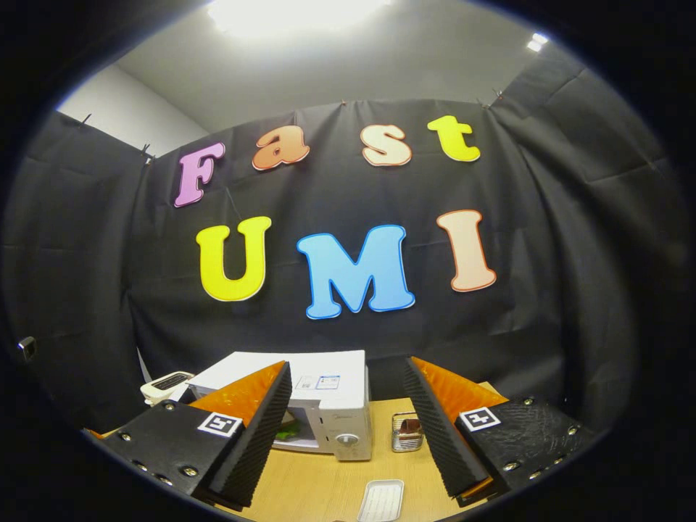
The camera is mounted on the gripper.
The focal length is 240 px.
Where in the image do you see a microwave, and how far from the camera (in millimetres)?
(330, 402), 336 millimetres

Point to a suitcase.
not found

